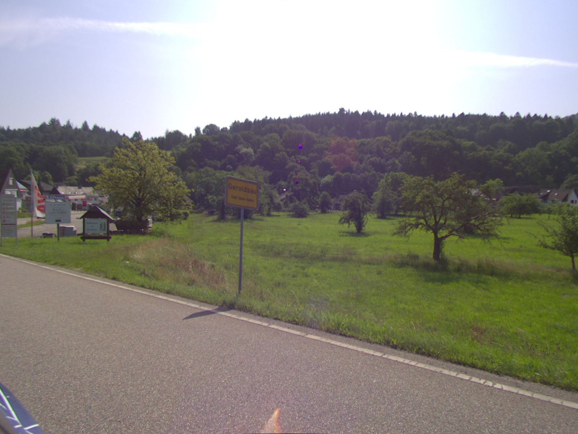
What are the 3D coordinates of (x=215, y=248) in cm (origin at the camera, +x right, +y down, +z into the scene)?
(-685, 286, 3333)

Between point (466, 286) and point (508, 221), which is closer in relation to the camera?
point (466, 286)

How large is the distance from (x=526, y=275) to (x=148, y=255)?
2222 cm

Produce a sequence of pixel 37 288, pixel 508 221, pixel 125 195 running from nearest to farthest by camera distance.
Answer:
pixel 37 288 → pixel 508 221 → pixel 125 195

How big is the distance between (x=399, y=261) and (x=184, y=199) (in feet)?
84.1

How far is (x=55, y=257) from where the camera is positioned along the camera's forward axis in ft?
50.1

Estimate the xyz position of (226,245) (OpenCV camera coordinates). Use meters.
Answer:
(-6.14, 2.73, 35.35)

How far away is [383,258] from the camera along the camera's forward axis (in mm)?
28331

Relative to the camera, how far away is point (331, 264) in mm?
26297

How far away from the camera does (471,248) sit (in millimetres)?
35035

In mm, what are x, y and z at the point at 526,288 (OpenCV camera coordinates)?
(12733, 3704, 19332)

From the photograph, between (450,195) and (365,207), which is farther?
(365,207)

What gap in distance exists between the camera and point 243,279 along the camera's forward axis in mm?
20115

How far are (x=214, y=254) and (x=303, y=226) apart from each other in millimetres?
35540

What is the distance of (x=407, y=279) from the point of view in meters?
21.6

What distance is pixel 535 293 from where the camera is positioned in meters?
18.3

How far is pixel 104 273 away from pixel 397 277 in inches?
657

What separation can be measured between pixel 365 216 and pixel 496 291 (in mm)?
33008

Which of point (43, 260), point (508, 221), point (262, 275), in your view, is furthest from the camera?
point (508, 221)

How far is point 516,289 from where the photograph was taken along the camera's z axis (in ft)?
61.9

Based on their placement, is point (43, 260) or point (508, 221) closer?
point (43, 260)

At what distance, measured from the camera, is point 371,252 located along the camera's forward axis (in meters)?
31.9

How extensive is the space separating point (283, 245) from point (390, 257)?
1220 centimetres
